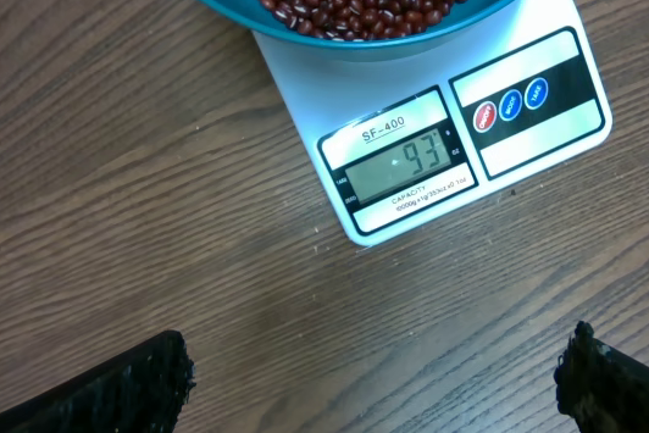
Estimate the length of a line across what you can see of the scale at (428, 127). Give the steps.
Actual span ≈ 15.1 cm
Opposite edges: (305, 143), (580, 21)
Apparent span = √((580 − 305)² + (143 − 21)²) = 301 px
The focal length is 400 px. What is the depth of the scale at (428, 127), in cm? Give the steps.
Depth = focal length × actual span / apparent span = 400 × 15.1 / 301 = 20.1 cm
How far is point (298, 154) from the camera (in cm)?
22.2
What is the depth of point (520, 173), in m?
0.208
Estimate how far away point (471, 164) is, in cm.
20.6
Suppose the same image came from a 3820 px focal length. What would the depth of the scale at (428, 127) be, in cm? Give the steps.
Depth = focal length × actual span / apparent span = 3820 × 15.1 / 301 = 191.6 cm
